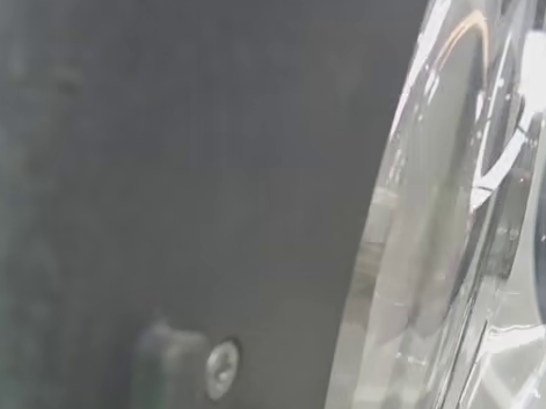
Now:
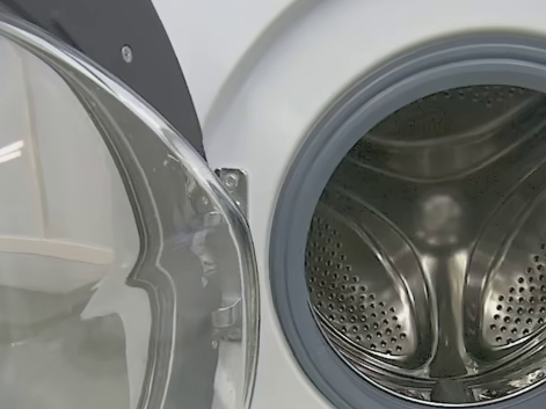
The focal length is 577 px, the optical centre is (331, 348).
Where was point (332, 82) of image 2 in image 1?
out of view
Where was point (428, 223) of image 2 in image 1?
out of view
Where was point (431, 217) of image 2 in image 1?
out of view
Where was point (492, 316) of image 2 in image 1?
out of view
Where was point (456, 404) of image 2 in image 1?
out of view
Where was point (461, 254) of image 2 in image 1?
out of view
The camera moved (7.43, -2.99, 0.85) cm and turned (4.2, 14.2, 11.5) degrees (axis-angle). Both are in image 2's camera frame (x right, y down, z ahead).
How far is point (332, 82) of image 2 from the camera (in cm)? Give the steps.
In image 1: out of view, so can't triangulate
Depth by eye ~ 38.7 cm
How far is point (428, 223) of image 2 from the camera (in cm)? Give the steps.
In image 1: out of view, so can't triangulate
Depth by eye ~ 68.3 cm
